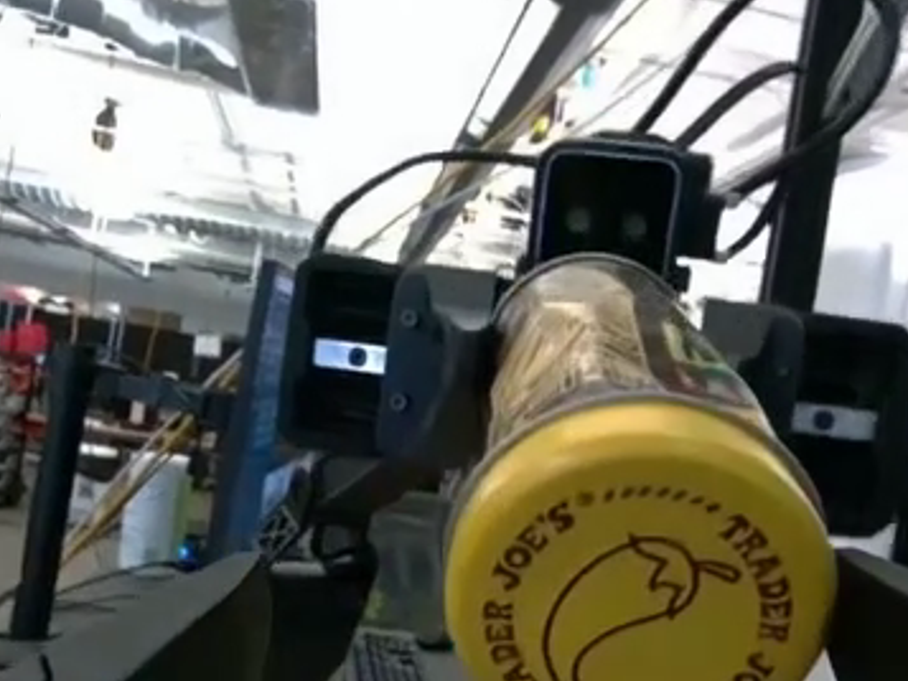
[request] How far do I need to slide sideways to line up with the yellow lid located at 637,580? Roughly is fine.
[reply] Right by 10 mm
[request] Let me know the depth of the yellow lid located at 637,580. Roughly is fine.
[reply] 99 mm
